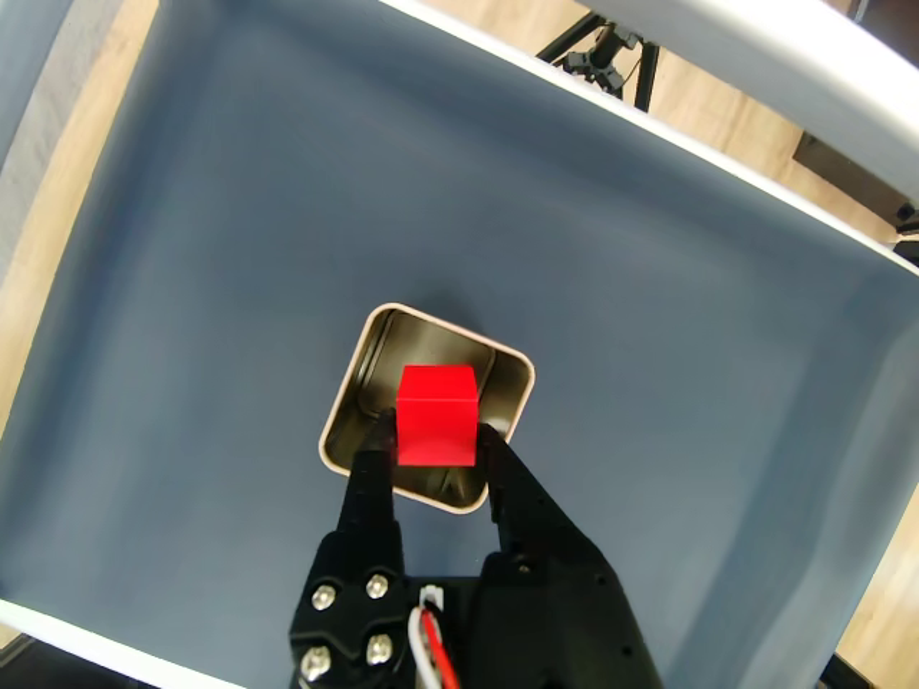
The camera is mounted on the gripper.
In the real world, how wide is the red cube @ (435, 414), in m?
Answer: 0.032 metres.
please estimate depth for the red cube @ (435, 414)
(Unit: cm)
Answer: 13.9 centimetres.
